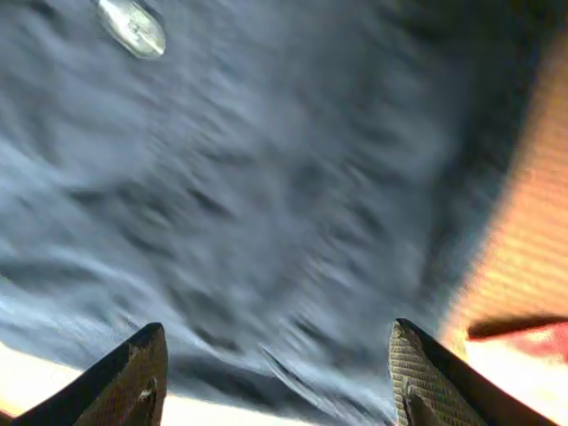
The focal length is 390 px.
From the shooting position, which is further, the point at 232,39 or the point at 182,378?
the point at 182,378

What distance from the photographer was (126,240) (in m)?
0.197

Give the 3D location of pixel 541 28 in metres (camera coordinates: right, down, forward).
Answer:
(0.080, -0.057, 0.119)

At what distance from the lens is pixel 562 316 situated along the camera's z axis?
6.09 inches

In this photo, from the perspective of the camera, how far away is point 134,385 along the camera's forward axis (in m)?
0.075

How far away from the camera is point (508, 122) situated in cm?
13.2

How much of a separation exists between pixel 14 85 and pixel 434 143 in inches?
7.38

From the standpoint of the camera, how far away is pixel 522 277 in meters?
0.152

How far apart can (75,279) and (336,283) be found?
151 millimetres

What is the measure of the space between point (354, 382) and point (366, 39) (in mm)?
160

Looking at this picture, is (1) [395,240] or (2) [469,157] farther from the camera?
(1) [395,240]

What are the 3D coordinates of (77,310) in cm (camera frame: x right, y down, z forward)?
(-12.5, 5.9, 22.8)

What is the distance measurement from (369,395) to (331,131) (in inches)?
5.37

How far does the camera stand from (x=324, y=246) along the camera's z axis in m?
0.169

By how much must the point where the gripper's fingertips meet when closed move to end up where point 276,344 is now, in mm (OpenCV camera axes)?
(-2, 34, 105)

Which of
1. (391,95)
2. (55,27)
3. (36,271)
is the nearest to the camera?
(391,95)

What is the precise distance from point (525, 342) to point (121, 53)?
206 mm

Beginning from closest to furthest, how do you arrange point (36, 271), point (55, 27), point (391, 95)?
point (391, 95)
point (55, 27)
point (36, 271)

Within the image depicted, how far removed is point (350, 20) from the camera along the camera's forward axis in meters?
0.131

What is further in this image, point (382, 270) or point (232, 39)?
point (382, 270)

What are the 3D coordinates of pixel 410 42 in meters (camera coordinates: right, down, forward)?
(0.042, -0.058, 0.129)

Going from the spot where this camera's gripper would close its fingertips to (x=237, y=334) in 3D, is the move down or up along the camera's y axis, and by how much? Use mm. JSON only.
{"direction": "down", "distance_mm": 30}

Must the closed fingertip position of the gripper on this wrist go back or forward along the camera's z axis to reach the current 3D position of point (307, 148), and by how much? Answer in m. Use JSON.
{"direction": "forward", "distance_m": 0.058}

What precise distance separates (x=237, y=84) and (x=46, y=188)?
12.1 cm

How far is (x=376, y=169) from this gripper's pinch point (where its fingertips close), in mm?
84

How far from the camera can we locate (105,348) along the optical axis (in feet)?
0.776

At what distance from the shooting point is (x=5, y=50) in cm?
16.9
